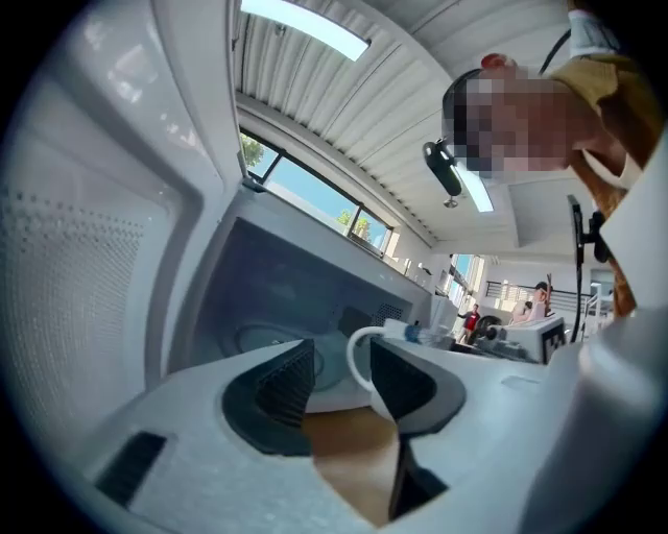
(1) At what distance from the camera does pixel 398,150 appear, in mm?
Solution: 1744 mm
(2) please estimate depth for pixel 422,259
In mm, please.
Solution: 3241 mm
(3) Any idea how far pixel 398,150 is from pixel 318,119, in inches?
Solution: 45.9 in
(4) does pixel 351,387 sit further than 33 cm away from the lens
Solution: no
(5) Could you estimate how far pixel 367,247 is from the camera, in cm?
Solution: 296.4 cm
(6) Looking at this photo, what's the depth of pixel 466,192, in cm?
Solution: 177.3 cm
